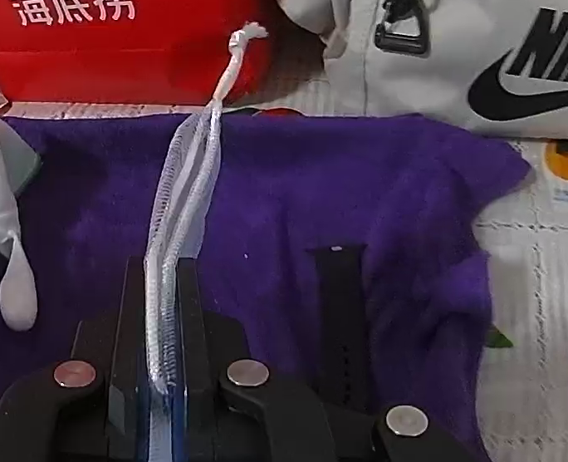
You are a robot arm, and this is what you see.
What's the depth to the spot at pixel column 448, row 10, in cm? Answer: I'd estimate 25.5 centimeters.
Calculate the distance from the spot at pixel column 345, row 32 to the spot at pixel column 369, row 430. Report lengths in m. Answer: That's roughly 0.274 meters.
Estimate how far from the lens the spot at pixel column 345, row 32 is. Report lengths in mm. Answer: The camera is 302 millimeters from the spot at pixel column 345, row 32.
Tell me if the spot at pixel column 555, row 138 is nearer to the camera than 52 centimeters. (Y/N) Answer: Y
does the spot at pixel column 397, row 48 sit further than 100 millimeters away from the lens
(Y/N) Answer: Y
